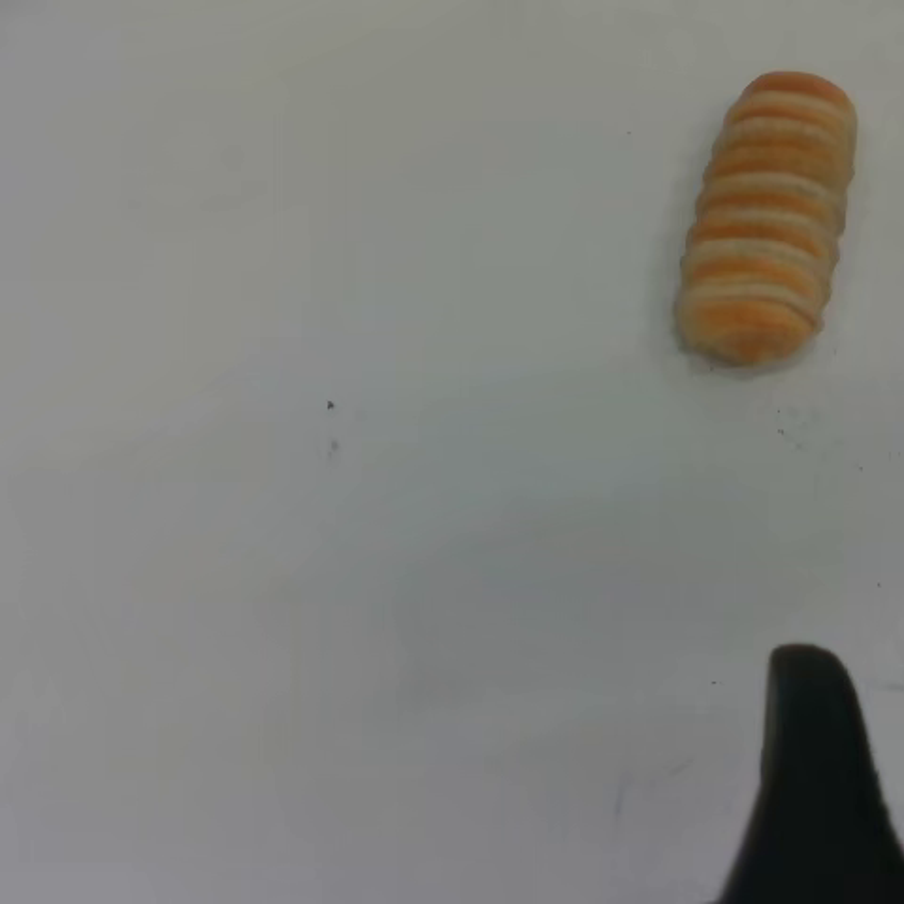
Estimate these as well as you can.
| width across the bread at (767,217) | 6.4 centimetres. |
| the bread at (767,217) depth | 48.0 centimetres. |
